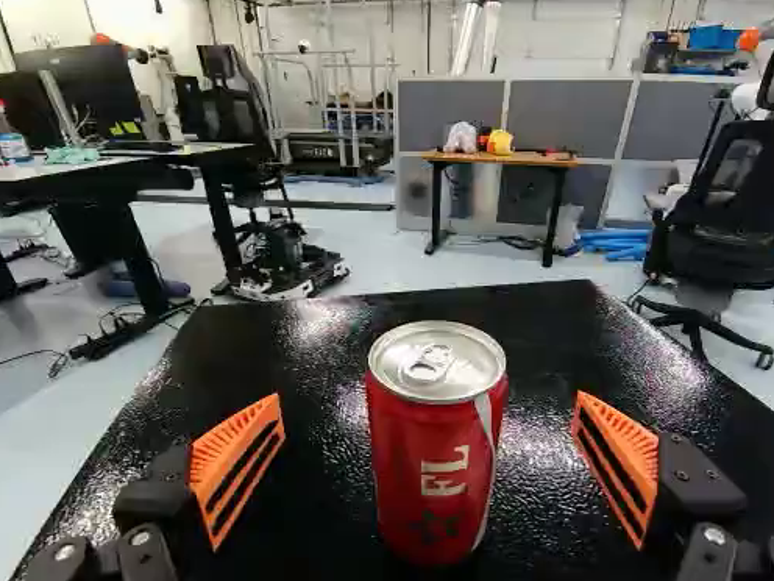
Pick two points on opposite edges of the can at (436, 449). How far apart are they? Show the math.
True span ≈ 11.4 cm
Edge pixels: (436, 320), (436, 564)
Span in pixels = 564 − 320 = 244 px
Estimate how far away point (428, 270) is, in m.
2.572
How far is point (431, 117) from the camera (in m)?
2.840
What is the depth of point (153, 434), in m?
0.240
